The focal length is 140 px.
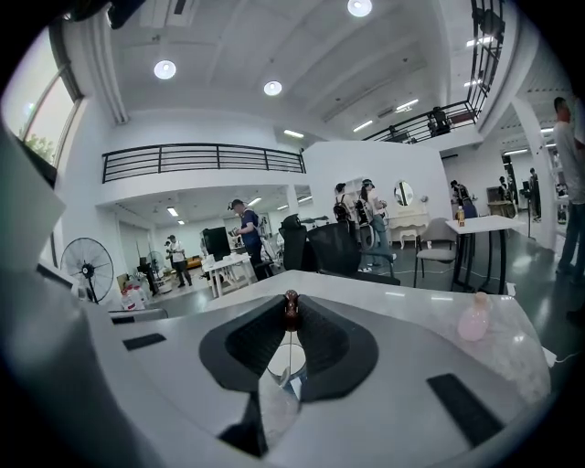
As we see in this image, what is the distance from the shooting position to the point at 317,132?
17.485ft

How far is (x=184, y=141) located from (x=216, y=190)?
5.092ft

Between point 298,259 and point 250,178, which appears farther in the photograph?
point 250,178

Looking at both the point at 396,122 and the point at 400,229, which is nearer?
the point at 400,229

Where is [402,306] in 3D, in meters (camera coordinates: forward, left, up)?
(0.305, -0.314, -0.216)

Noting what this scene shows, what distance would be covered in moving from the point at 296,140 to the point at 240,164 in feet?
12.588

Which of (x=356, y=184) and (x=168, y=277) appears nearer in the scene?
(x=356, y=184)

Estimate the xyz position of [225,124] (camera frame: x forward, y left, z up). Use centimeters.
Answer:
(318.7, 196.1, 310.1)

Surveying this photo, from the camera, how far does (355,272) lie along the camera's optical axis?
1164mm

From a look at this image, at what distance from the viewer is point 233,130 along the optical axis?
3341 mm

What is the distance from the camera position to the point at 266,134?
403.3cm

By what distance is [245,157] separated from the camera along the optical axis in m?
3.447

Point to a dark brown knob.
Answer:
(290, 307)

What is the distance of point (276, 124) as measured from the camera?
4.118 metres

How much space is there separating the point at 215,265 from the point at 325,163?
12.700 ft

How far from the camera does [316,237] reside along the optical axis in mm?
1090

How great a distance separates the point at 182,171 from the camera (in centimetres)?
242.7

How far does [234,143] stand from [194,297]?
4058 millimetres
